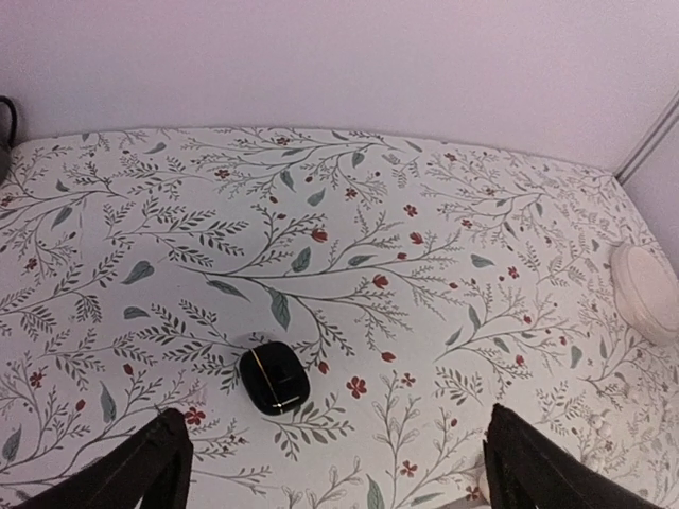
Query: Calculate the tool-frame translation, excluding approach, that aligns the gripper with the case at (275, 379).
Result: The sideways and vertical offset from the gripper's axis to the case at (275, 379) is 4.4 cm left and 9.9 cm down.
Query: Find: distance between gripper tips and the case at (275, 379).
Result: Distance from the claw tips to the case at (275, 379) is estimated at 16.0 cm.
